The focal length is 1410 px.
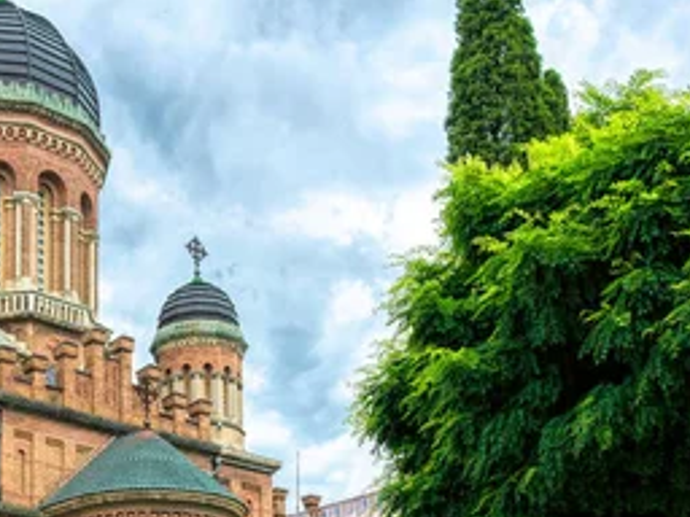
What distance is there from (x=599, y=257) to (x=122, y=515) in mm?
19460

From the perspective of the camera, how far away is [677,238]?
17.3m

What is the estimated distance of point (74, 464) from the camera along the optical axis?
36.6 m

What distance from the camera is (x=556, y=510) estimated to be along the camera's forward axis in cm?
1813

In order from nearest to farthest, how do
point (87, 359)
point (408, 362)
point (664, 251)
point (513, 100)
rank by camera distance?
point (664, 251) < point (408, 362) < point (513, 100) < point (87, 359)

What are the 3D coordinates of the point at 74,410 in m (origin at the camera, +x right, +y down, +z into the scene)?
(-7.20, 4.06, 36.86)

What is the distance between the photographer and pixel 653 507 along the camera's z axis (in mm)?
17542

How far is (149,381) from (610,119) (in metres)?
23.5

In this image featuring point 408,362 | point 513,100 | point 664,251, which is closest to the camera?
point 664,251

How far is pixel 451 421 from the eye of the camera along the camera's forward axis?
61.0 feet

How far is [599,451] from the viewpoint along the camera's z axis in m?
16.9

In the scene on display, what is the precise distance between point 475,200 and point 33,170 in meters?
25.5

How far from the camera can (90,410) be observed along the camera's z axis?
3750 cm

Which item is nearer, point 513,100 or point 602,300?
point 602,300

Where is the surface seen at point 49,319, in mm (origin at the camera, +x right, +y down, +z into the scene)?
(-8718, 1785, 40972)

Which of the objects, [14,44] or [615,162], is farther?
[14,44]

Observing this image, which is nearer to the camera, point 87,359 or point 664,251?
point 664,251

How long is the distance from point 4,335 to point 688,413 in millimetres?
26999

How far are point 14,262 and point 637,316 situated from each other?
1110 inches

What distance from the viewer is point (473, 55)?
102 feet

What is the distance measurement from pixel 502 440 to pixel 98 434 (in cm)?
2152

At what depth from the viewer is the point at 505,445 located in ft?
58.6

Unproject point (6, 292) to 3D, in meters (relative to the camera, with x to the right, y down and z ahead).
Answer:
(-10.02, 0.99, 40.96)
